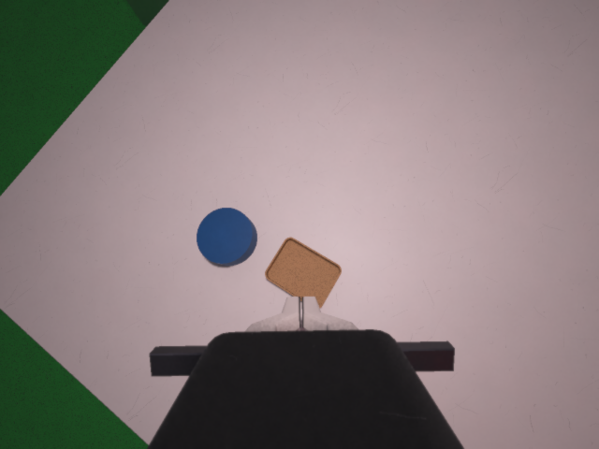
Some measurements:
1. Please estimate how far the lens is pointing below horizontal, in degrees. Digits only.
75
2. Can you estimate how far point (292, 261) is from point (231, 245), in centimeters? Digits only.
6.5
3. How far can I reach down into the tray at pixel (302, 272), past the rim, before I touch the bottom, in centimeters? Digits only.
0.9
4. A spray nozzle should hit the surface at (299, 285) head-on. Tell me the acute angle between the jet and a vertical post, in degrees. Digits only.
0
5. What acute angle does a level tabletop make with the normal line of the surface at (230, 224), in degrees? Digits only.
90
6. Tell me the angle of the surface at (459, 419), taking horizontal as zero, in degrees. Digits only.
0
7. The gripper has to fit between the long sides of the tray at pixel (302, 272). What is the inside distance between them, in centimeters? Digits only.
4.7
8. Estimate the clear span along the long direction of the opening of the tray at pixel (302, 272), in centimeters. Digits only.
6.4
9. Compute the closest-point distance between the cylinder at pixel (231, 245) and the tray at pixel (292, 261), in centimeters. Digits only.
2.5
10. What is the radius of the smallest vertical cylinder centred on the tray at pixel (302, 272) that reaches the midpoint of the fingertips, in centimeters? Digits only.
2.9
